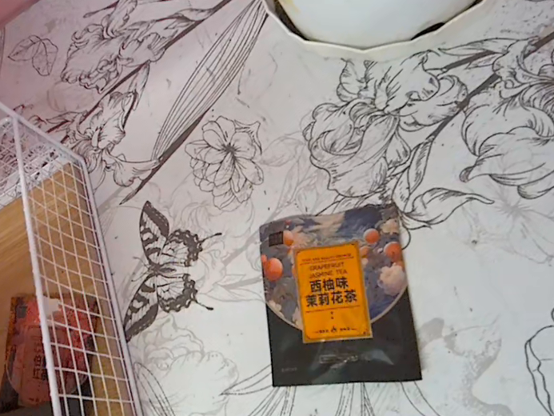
The 3D distance between pixel (x=548, y=235) and pixel (x=296, y=299) comes to 0.125 m.
In this image, the depth of pixel (x=444, y=58) is roughly 0.340 m.
Pixel (x=475, y=216) is at a depth of 0.310 m.
From the lens, pixel (x=208, y=102) is about 0.383 m away.
A straight line from pixel (x=93, y=398) to pixel (x=552, y=26) would be 0.317 m long.
The estimated depth of pixel (x=93, y=398) from the camera is 0.300 m.
The camera sees pixel (x=552, y=26) at a depth of 0.327 m.
The z-distance from the camera to pixel (x=296, y=299) is 0.319 m.
